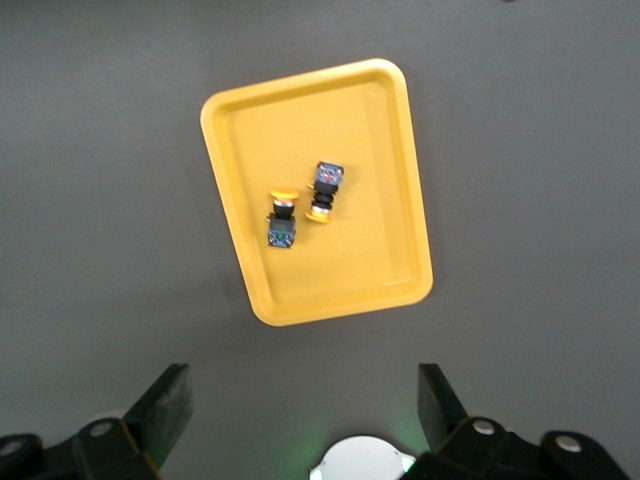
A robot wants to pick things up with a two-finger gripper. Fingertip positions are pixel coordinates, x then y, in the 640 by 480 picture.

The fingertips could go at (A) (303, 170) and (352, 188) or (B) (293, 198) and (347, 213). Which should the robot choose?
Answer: A

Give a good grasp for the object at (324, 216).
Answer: [[306, 185], [343, 195]]

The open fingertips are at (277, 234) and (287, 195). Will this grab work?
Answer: No

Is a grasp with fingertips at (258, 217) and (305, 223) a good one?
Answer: Yes

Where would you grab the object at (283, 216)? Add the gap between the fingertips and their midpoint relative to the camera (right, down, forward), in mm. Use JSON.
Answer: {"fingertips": [[262, 212], [303, 218]], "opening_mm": 59, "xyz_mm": [-57, -37, 549]}

